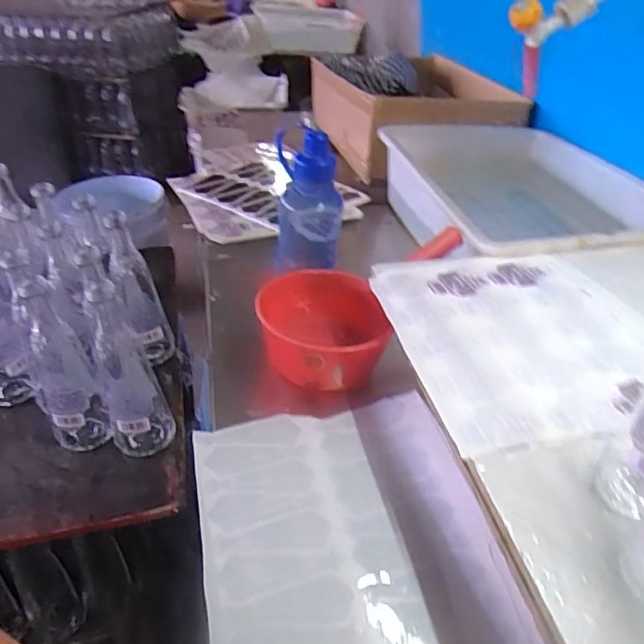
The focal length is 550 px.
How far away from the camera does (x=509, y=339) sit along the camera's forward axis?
58.4 centimetres

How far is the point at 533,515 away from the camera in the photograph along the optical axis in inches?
15.98

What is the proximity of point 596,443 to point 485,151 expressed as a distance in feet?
2.795

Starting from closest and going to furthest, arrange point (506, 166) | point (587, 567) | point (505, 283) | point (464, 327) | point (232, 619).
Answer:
point (587, 567) → point (232, 619) → point (464, 327) → point (505, 283) → point (506, 166)

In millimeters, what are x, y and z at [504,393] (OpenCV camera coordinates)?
(168, 65, 508)

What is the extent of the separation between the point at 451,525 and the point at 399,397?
16.3 cm

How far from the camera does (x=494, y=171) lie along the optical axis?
1148mm

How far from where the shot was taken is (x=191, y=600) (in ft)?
2.546

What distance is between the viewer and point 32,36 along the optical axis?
214.2cm

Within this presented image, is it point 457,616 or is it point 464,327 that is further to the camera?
point 464,327

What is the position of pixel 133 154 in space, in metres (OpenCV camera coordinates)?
(-0.793, -0.702, 2.328)

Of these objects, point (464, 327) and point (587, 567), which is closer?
point (587, 567)

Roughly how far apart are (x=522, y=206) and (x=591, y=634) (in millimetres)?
909

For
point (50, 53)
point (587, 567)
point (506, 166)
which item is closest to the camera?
point (587, 567)

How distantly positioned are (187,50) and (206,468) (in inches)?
85.85

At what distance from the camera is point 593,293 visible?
0.662 meters

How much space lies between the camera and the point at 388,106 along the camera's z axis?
1.172 metres

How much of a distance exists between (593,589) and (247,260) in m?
0.681

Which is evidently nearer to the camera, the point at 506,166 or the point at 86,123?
the point at 506,166

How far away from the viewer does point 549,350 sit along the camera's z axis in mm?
570

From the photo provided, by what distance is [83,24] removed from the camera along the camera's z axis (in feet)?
6.696

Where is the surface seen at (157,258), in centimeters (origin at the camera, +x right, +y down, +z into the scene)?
(-31.5, -12.2, 105.9)

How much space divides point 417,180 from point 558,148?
14.50 inches
